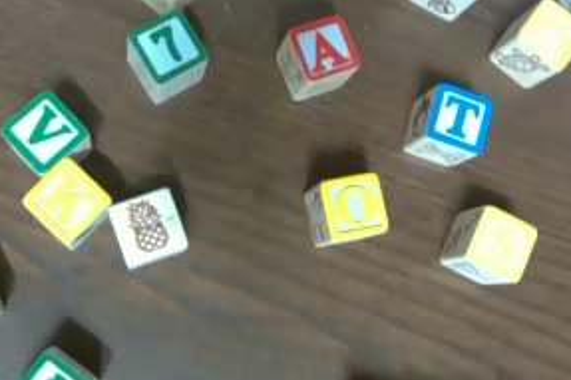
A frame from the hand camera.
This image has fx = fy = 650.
How wide is the red-edged cube seen at (319, 60) from the gripper's point of view? Roughly is fine. Reply in plain English.
=> 4 cm
Tell me the distance between the pineapple drawing seen at (142, 215) and the red-edged cube seen at (319, 60). Roughly is fine. Reply in plain English.
=> They're about 12 cm apart.
Can you tell whether the yellow cube seen at (66, 201) is broader than 1.5 cm?
=> yes
please estimate depth for the red-edged cube seen at (319, 60)
Roughly is fine. Reply in plain English.
=> Looks like 32 cm.
what depth is the pineapple drawing seen at (142, 215) at
Roughly is fine. Reply in plain English.
=> It's 30 cm away.
